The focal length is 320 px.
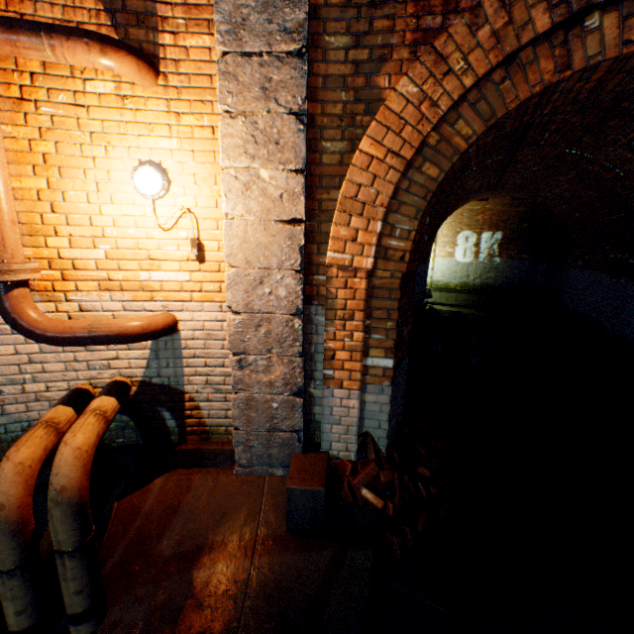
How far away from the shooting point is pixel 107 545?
8.63 feet

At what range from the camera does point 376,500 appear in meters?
2.99

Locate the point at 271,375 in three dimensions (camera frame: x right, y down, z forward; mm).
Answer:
(-410, 536, 2881)

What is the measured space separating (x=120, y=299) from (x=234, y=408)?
1.42 meters

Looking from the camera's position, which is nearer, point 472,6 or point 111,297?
point 472,6

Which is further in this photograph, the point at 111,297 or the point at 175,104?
the point at 111,297

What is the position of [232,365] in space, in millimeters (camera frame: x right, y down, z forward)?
(-766, 434, 2865)

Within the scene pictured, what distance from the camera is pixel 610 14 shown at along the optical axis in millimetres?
2053

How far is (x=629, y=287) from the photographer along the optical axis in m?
6.90

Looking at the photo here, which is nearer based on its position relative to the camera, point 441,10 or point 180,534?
point 441,10

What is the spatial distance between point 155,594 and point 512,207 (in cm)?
1672

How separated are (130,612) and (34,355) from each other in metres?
2.18

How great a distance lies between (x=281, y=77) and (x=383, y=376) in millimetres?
2596

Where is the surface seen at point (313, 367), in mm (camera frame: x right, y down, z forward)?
(-33, 481, 3047)

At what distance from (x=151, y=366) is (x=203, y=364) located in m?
0.48

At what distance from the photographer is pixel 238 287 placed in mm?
2703

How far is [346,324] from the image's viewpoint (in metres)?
2.80

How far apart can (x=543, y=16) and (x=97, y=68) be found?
301cm

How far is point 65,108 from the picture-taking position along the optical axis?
2.45 meters

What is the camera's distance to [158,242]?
2.76 metres

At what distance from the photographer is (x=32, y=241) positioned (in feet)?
8.53
